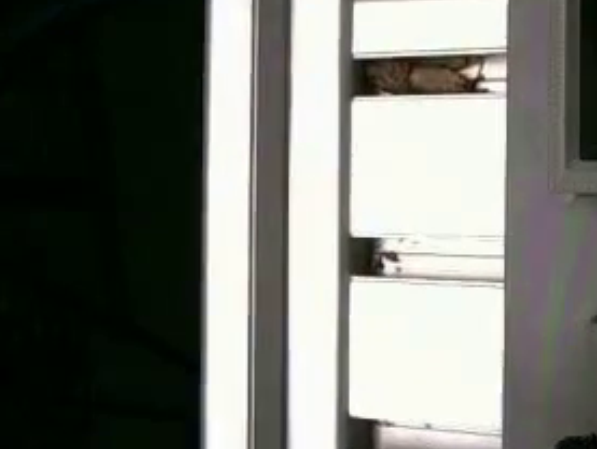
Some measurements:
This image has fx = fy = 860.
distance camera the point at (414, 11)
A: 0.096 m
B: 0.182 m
B: 0.182 m
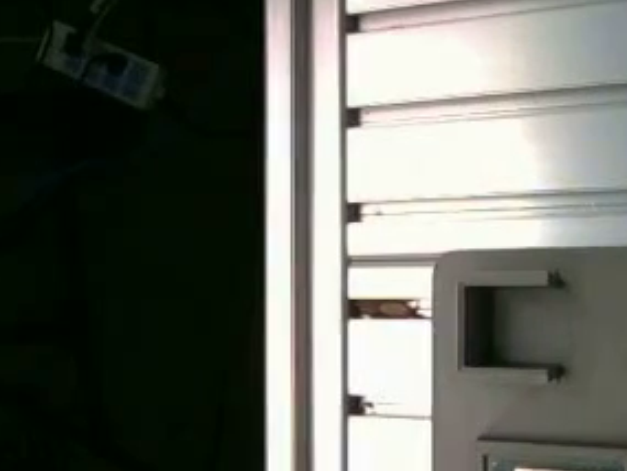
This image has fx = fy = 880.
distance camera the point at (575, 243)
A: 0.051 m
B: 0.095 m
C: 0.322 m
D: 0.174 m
C: 0.322 m
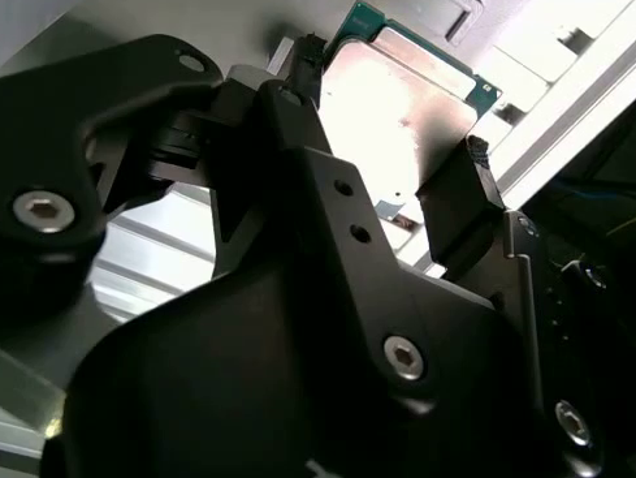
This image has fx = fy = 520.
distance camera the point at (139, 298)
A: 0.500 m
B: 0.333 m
B: 0.333 m
